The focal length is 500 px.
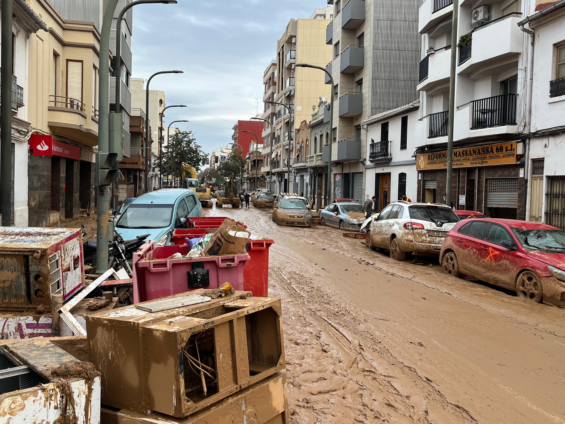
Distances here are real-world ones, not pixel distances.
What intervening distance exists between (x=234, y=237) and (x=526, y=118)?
14696 mm

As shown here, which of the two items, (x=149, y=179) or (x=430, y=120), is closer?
(x=430, y=120)

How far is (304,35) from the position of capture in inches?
2296

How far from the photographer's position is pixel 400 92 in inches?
1371

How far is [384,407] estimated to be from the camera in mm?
4483

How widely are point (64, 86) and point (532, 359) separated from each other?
2371 cm

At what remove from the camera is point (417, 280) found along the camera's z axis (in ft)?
35.1

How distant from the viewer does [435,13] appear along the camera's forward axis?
75.3ft

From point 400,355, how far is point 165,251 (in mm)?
3156

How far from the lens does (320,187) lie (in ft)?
145

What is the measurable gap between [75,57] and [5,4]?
1695 centimetres

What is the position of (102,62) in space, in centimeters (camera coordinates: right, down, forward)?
(-332, -276, 921)

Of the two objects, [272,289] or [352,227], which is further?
[352,227]

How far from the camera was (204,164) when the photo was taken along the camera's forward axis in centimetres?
5833

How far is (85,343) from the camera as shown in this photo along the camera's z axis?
364 cm

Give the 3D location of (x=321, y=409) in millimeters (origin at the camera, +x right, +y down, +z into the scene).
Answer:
(339, 1712, 4457)

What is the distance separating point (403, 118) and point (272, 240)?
23.5 m

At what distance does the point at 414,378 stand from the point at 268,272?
14.5 ft

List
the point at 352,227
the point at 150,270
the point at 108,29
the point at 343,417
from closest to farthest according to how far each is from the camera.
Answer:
the point at 343,417 < the point at 150,270 < the point at 108,29 < the point at 352,227

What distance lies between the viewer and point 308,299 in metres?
8.79

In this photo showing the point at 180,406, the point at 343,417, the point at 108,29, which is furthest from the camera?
the point at 108,29

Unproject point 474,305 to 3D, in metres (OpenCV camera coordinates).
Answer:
(3.18, 1.54, 8.40)

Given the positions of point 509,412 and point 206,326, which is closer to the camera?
point 206,326
